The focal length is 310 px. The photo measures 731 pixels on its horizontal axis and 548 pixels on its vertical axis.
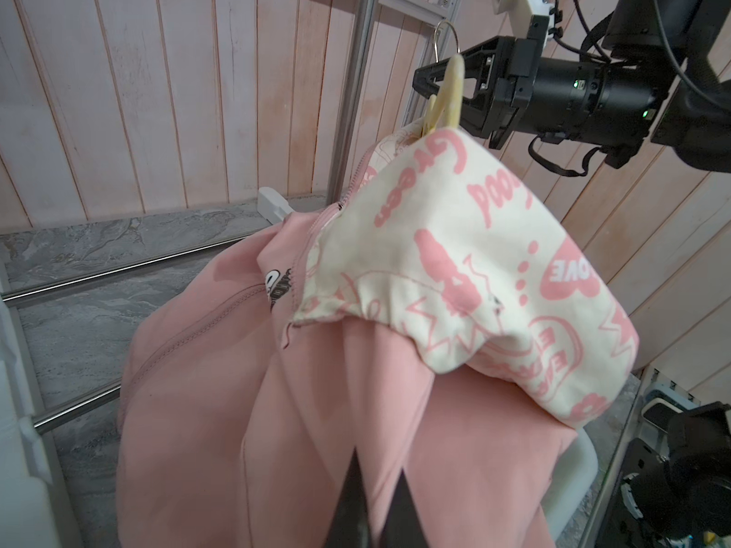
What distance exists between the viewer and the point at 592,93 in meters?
0.244

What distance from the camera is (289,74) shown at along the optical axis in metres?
0.589

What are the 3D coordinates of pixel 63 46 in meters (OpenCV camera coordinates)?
(-0.365, -0.259, 0.394)

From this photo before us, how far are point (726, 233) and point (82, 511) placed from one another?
2.860ft

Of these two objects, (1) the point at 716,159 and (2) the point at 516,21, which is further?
(2) the point at 516,21

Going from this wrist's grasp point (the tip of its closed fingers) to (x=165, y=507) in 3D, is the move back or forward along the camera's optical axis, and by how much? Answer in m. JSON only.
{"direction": "forward", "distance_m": 0.086}

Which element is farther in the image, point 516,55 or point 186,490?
point 516,55

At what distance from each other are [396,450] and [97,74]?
1.904 ft

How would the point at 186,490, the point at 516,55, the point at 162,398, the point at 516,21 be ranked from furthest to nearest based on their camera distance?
1. the point at 516,21
2. the point at 516,55
3. the point at 162,398
4. the point at 186,490

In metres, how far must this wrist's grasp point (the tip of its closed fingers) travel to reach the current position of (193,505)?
0.153

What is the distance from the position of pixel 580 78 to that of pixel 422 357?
282 millimetres

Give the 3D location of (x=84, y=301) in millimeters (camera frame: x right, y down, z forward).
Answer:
(-342, 32, 389)

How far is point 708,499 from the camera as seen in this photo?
0.897ft

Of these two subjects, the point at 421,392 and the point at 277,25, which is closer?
the point at 421,392

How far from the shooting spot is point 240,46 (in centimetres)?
52.1

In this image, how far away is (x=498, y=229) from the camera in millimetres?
86

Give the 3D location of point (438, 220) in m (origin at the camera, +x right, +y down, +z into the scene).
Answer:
(0.020, -0.014, 0.084)

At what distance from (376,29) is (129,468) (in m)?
0.771

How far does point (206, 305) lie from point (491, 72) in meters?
0.302

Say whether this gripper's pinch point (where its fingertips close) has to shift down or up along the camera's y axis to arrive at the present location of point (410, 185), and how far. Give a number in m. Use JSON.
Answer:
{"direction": "up", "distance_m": 0.076}

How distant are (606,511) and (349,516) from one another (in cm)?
45.6

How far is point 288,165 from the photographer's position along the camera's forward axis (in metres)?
0.678

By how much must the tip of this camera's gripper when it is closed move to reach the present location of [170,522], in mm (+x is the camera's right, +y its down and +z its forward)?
(-115, 81, 83)

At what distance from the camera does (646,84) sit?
23.7 centimetres

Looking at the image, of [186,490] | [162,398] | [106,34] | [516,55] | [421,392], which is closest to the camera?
[421,392]

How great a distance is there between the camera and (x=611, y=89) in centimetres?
24.1

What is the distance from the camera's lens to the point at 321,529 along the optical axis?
0.114m
